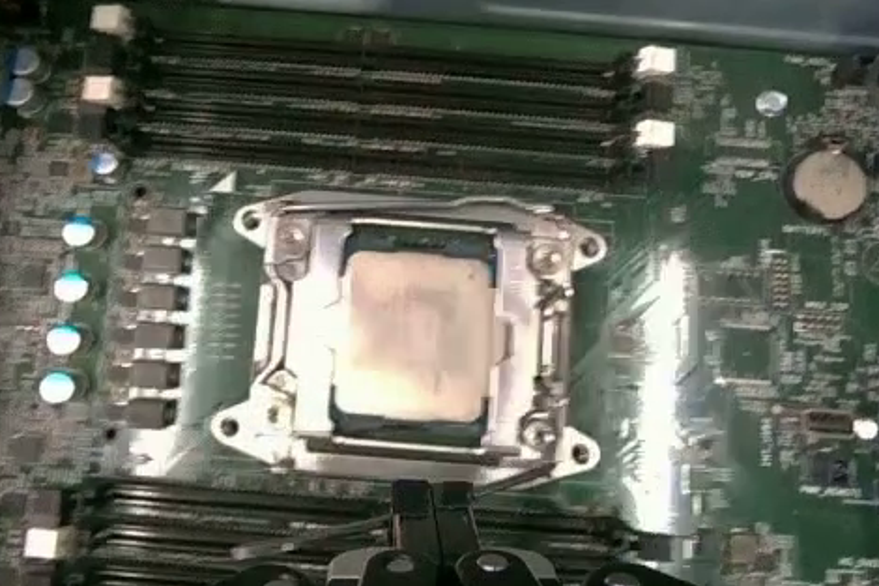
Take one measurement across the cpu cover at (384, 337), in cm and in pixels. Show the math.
True size ≈ 8.4 cm
Edge pixels: (254, 333), (568, 345)
Apparent size = √((568 − 254)² + (345 − 333)²) = 314 px
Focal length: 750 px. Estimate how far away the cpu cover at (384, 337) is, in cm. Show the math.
Depth = focal length × true size ÷ apparent size = 750 × 8.4 ÷ 314 = 20.1 cm
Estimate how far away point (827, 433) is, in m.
0.198
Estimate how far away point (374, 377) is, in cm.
19.4
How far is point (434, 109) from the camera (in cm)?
21.1
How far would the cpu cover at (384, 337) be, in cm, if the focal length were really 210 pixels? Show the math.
Depth = focal length × true size ÷ apparent size = 210 × 8.4 ÷ 314 = 5.6 cm
